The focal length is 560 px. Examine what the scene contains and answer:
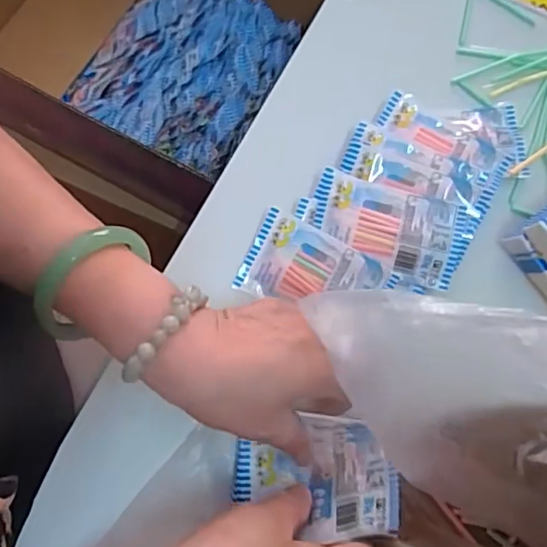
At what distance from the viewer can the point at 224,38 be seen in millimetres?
655

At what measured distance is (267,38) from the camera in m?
0.66

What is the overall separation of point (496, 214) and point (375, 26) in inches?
7.59

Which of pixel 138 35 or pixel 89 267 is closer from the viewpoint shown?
pixel 89 267

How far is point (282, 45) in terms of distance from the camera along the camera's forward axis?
65.2cm

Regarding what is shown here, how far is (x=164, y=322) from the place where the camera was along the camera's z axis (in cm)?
29.9

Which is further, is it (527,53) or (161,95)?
(161,95)

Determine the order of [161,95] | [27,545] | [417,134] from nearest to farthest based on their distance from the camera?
[27,545] < [417,134] < [161,95]

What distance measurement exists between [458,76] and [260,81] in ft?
0.80

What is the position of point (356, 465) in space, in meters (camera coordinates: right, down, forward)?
(0.052, 0.119, 0.348)

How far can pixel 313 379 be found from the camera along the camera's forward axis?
0.32m

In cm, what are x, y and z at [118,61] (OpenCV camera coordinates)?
(-18.4, -25.3, 66.6)

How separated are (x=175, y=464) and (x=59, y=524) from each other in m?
0.10

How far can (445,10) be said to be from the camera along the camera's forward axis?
48.0 cm

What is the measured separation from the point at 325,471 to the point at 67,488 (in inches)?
6.95

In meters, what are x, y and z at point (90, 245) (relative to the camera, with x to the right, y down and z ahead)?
(-0.104, -0.016, 0.318)

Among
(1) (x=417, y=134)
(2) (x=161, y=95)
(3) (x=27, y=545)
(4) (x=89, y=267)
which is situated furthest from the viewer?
(2) (x=161, y=95)

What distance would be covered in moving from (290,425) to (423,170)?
206 mm

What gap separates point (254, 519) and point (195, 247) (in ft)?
0.70

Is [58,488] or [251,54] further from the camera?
[251,54]

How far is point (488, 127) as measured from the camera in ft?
1.47

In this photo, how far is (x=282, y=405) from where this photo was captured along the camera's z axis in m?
0.32

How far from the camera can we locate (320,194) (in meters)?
0.41
